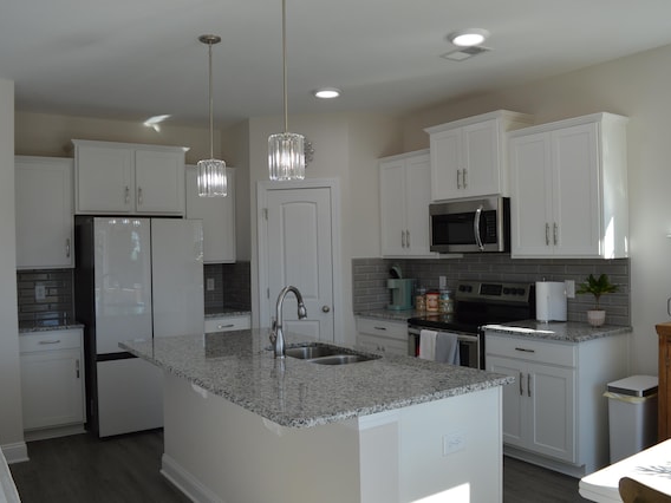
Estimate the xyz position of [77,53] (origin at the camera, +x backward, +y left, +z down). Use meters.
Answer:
(-3.65, 1.53, -1.17)

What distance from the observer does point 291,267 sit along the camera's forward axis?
17.8ft

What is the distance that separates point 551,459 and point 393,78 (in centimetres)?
273

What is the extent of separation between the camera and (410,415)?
2.37 meters

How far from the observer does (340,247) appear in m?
5.35

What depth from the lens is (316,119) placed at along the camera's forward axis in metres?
5.43

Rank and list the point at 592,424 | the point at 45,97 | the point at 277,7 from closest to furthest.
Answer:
the point at 277,7, the point at 592,424, the point at 45,97

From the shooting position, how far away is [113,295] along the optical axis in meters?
4.78

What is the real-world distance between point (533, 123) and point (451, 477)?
2.85 metres

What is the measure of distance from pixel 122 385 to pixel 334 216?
2205mm

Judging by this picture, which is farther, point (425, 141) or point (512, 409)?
point (425, 141)

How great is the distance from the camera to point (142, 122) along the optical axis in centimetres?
567

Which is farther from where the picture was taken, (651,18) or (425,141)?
(425,141)

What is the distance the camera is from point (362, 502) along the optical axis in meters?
2.21

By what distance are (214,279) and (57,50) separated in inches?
114

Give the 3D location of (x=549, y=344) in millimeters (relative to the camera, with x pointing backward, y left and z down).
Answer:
(-3732, -1295, 560)

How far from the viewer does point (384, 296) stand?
18.3 ft

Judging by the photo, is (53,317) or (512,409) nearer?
(512,409)

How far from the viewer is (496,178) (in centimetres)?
427

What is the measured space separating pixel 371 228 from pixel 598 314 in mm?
2154

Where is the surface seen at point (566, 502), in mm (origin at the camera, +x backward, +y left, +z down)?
(-3377, -1262, 1371)

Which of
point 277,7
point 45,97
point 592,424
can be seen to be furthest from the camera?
point 45,97

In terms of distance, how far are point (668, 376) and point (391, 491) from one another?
76.3 inches
